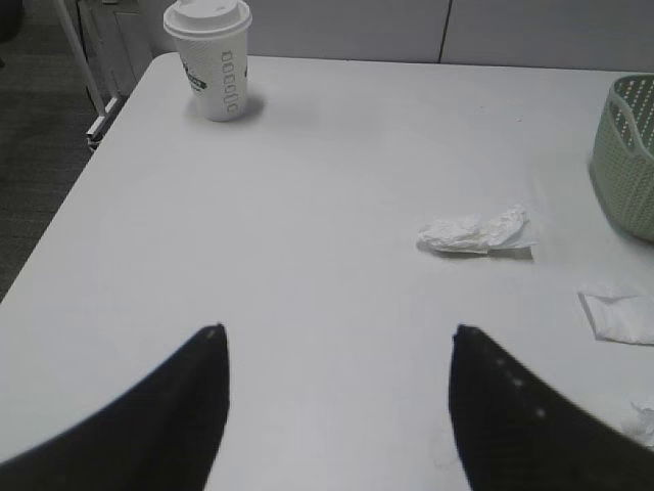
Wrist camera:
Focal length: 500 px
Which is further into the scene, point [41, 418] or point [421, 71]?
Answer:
Point [421, 71].
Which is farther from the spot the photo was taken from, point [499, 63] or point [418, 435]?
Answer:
Point [499, 63].
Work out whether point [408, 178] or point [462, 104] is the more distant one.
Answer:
Point [462, 104].
